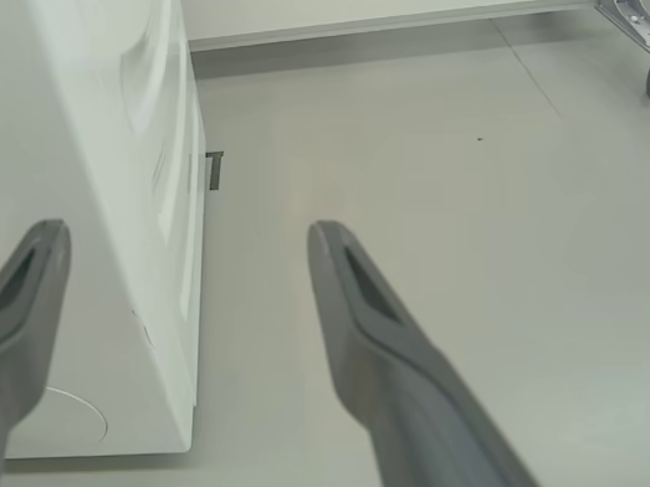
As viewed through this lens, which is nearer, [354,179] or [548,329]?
[548,329]

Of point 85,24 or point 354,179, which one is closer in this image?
point 85,24

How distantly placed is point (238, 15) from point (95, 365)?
62.1 cm

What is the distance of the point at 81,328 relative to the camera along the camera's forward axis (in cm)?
33.8

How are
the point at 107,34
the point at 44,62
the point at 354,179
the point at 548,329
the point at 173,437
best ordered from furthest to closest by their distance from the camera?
the point at 354,179
the point at 548,329
the point at 173,437
the point at 107,34
the point at 44,62

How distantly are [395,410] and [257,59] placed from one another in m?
0.961

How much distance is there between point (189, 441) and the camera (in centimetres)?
44.8

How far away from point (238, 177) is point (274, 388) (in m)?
0.307

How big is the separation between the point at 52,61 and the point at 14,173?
0.201 feet

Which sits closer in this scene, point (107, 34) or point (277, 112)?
point (107, 34)

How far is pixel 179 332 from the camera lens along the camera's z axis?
17.57 inches

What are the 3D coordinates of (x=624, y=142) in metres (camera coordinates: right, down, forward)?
(0.317, -0.112, 0.764)

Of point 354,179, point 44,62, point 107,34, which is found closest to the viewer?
point 44,62

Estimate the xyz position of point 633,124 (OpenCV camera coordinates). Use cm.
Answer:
(33.7, -13.5, 78.9)

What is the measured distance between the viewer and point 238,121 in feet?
2.760

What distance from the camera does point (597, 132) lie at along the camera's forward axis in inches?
30.78

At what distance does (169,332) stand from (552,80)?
0.669 metres

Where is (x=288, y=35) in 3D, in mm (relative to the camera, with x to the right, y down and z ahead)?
(-53, -296, 877)

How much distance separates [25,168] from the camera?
0.261 metres

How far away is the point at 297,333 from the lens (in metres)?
0.566

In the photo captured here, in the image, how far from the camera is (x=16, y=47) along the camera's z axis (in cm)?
22.4

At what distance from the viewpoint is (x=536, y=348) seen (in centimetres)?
55.5

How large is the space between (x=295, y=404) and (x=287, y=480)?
0.214 feet
